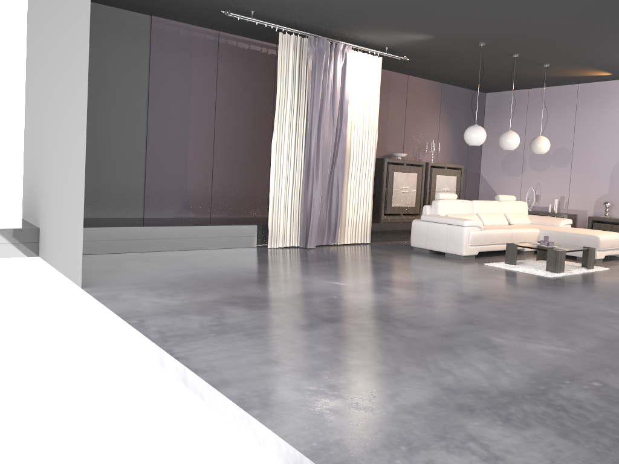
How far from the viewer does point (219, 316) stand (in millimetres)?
3695

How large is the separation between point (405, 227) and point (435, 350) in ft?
19.1

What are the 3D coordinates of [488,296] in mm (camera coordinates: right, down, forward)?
(1613, 826, 4836)

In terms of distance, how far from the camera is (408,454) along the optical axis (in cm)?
197

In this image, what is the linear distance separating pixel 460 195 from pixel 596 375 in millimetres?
8048

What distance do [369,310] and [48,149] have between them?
3540 millimetres

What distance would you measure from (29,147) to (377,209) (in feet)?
18.5

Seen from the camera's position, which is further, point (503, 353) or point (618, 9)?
point (618, 9)

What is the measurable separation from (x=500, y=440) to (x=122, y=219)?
5780 mm

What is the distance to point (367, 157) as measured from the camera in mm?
8108

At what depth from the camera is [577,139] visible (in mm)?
10068

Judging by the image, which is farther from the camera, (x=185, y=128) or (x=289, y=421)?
(x=185, y=128)

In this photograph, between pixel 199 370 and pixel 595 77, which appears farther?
pixel 595 77

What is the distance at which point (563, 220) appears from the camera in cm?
855

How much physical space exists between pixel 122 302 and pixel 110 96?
382cm

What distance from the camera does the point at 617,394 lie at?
2671 mm

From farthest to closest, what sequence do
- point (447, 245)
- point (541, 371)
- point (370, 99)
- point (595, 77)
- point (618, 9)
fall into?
point (595, 77) > point (370, 99) > point (447, 245) > point (618, 9) > point (541, 371)

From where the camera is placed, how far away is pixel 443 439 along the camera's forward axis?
2.10 metres

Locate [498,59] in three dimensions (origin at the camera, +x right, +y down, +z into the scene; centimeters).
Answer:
(299, -231, 848)

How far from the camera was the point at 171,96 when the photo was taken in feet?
24.1

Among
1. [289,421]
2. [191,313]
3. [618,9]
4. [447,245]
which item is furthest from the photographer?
[447,245]

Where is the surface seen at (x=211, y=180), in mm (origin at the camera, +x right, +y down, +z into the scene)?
(-1427, -360, 7828)

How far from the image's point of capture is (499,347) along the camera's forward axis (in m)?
3.34
